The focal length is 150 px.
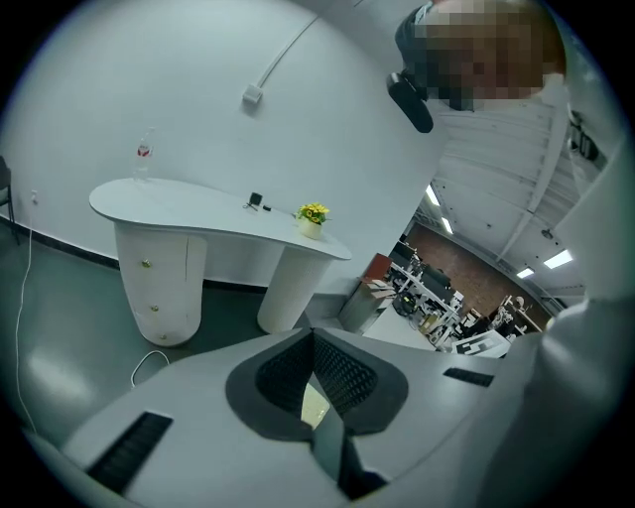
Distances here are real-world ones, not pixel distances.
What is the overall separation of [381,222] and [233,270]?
1.452m

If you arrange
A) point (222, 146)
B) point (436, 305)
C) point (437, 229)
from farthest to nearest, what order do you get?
point (437, 229), point (436, 305), point (222, 146)

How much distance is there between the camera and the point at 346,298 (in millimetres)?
1893

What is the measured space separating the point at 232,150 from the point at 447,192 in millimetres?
4267

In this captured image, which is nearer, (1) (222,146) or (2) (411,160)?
(1) (222,146)

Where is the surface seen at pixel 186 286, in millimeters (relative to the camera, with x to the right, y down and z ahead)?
(-521, 128, 484)

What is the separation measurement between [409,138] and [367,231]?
102.2 cm

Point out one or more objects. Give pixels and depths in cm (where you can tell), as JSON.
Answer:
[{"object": "dressing table", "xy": [198, 214], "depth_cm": 39.5}, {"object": "fat drawer block", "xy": [160, 278]}, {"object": "round ribbed leg", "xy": [294, 289], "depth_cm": 80.4}]

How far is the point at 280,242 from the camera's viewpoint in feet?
1.753

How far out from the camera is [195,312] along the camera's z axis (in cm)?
62.3

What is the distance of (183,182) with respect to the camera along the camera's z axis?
61.5cm

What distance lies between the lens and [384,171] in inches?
45.60

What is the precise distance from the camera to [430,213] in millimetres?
4549

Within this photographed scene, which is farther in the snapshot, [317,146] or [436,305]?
[436,305]

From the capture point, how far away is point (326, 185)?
1025mm

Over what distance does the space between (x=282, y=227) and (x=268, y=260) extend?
0.538 metres

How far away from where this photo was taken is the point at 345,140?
894mm

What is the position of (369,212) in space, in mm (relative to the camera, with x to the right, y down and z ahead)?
(509, -394, 1337)
